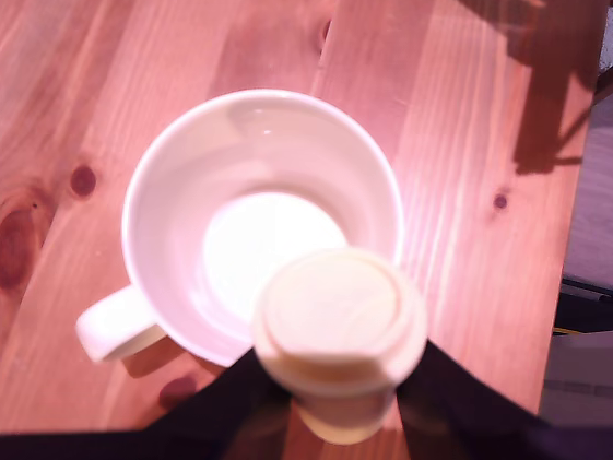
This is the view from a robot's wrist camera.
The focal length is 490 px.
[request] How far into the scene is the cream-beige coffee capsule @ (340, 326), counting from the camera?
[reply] Around 84 millimetres.
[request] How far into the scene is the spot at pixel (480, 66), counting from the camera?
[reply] Around 236 millimetres.
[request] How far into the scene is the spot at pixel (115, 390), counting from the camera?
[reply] Around 211 millimetres.
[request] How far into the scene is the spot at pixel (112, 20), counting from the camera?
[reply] Around 237 millimetres.
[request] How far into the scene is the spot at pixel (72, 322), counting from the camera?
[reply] Around 214 millimetres.
